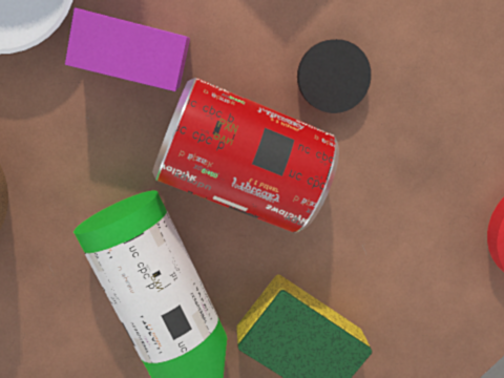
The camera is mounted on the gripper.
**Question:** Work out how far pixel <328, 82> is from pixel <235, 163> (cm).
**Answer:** 10.3 cm.

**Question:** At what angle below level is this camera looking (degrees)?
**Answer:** 75 deg.

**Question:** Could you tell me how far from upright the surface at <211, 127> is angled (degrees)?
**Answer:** 67 deg.

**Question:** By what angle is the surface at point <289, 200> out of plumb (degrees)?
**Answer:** 74 deg.

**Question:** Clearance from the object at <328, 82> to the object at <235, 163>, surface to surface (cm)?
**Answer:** 1.7 cm.

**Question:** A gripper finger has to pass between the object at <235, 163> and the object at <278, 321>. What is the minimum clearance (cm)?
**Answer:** 4.9 cm.

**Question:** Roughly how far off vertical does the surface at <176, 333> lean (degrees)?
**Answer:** 75 deg.

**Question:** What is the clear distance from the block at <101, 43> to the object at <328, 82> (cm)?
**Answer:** 8.1 cm.

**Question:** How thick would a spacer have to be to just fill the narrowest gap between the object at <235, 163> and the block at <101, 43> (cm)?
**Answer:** 0.5 cm.

